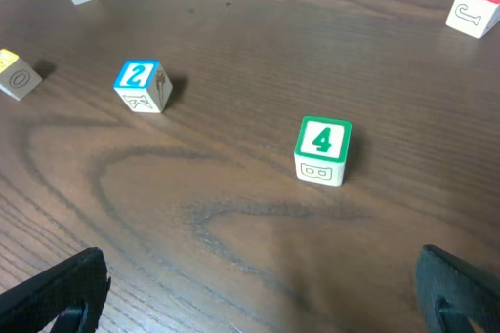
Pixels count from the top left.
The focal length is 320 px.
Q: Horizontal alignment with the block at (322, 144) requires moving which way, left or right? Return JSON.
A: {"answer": "right"}
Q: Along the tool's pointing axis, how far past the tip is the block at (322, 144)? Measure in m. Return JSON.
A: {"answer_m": 0.102}
